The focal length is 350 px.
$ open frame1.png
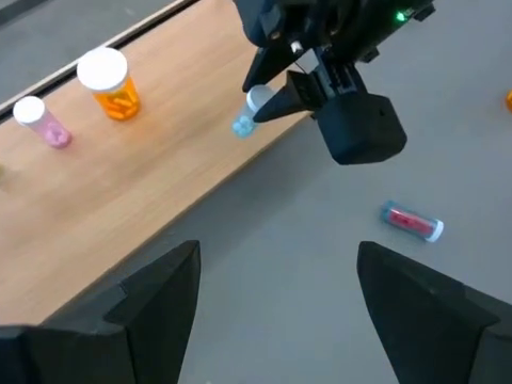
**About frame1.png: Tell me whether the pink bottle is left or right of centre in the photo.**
Left

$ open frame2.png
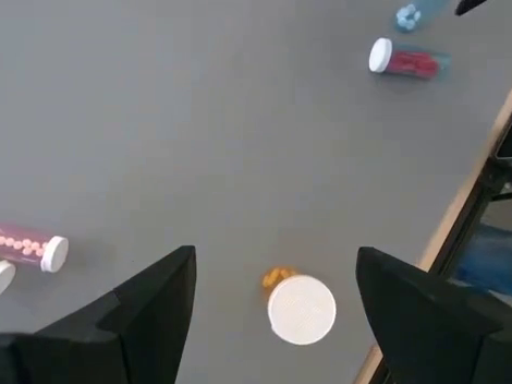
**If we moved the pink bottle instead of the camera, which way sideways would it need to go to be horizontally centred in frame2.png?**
Right

